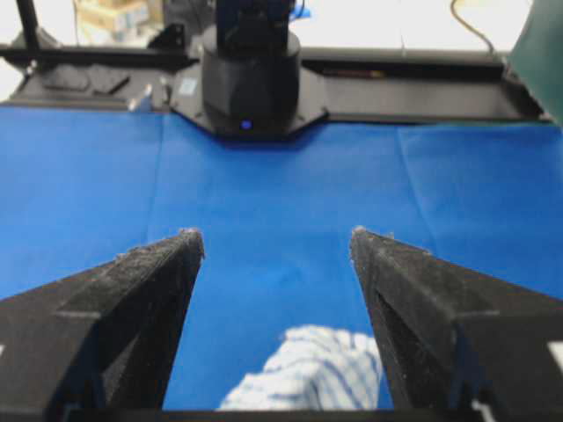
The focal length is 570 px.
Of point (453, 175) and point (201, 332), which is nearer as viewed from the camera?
point (201, 332)

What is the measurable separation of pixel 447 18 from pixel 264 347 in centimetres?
84.2

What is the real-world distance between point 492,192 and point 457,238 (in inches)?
3.64

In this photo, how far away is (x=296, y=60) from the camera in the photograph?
679 millimetres

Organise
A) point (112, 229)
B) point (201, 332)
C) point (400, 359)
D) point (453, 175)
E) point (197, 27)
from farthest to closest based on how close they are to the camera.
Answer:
point (197, 27) → point (453, 175) → point (112, 229) → point (201, 332) → point (400, 359)

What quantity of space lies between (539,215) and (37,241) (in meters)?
0.515

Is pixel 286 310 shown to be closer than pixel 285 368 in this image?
No

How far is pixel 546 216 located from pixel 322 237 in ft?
0.814

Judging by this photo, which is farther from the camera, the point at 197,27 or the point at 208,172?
the point at 197,27

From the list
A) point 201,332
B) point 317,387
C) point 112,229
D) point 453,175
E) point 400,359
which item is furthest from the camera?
point 453,175

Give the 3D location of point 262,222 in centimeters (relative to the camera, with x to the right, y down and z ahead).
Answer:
(-1.6, 0.3, 58.0)

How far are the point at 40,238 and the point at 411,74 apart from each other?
22.30 inches

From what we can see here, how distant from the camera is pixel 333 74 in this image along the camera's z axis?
2.731ft

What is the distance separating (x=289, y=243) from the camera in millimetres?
561

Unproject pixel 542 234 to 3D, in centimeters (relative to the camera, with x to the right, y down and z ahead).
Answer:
(27.4, 1.5, 59.3)

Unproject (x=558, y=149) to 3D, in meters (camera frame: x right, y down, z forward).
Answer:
(0.343, -0.087, 0.700)

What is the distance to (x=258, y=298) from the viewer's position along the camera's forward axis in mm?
507

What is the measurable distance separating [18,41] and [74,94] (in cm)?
15.6

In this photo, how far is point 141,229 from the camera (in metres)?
0.563

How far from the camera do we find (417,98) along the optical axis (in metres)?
0.788

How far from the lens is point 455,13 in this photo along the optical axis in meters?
1.079

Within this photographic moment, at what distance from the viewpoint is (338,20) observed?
103.2cm

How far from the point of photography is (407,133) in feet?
2.330
